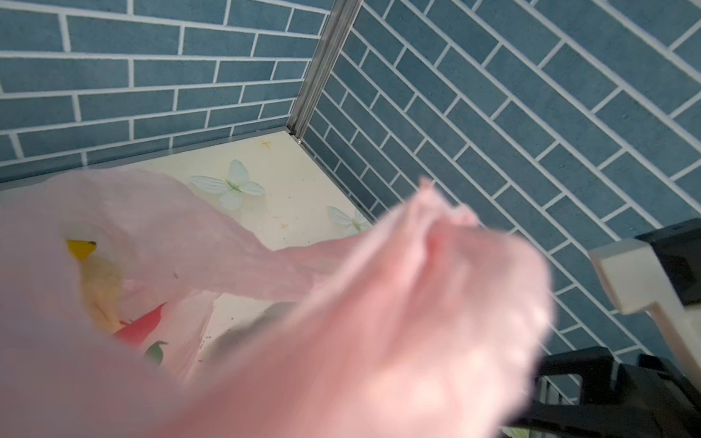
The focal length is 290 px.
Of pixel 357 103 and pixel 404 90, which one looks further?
pixel 357 103

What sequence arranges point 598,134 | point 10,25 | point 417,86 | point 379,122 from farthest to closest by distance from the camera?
1. point 379,122
2. point 417,86
3. point 598,134
4. point 10,25

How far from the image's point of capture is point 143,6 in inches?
12.85

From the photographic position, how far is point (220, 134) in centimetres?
54.8

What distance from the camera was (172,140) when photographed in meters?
0.473

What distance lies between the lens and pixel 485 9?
1.509 ft

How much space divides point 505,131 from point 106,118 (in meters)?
0.571

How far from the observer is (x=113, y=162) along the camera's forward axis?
0.404m

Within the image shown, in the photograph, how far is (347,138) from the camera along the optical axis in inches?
25.69

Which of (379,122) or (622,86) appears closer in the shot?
(622,86)

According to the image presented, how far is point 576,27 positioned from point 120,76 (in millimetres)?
574

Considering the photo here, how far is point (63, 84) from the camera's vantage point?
0.311 metres

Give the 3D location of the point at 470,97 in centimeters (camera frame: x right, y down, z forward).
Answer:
(18.8, -17.7, 50.2)

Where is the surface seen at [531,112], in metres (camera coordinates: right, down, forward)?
(0.262, -0.142, 0.467)

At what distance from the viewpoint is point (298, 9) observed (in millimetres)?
499

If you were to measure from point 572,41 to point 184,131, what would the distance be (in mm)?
570

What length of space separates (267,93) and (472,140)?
38.3 centimetres

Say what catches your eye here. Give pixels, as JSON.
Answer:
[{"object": "yellow fruit", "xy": [81, 249]}]
